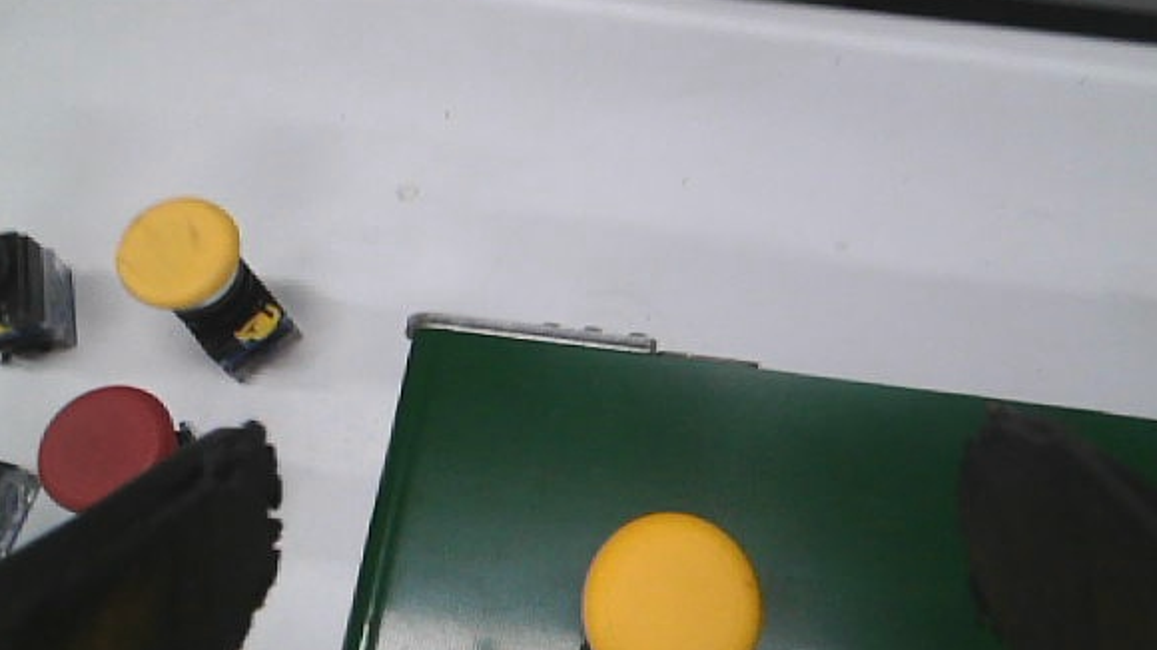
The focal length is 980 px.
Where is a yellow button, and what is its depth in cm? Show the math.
Position in the image: (673, 613)
Edges: (583, 609), (761, 609)
Span in the image = 761 - 583 = 178 px
Real span ≈ 4.1 cm
Distance = focal length * real span / span in the image = 980 * 4.1 / 178 = 22.6 cm
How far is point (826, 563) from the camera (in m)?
0.281
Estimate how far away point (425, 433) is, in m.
0.293
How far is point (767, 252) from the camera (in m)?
0.394
